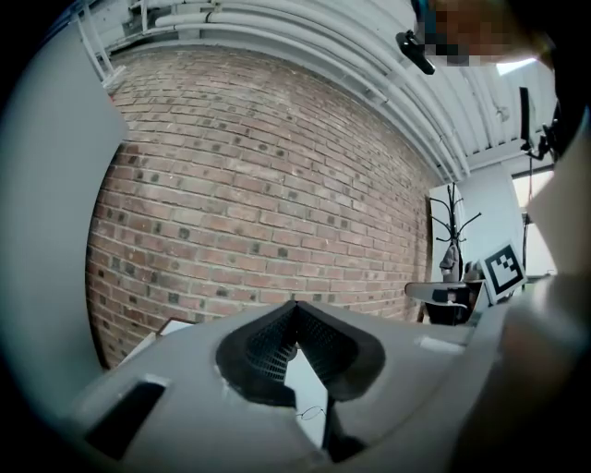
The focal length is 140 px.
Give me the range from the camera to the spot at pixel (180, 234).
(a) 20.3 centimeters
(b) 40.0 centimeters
(b) 40.0 centimeters
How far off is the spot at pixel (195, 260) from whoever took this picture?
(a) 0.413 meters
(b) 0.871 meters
(a) 0.413 meters
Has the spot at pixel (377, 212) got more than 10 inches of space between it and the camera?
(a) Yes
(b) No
(a) Yes
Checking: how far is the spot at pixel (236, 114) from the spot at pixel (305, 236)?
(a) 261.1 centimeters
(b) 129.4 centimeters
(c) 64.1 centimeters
(c) 64.1 centimeters
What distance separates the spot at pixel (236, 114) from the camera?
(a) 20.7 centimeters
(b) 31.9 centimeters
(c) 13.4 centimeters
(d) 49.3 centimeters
(d) 49.3 centimeters
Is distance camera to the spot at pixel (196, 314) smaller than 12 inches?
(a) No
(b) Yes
(a) No
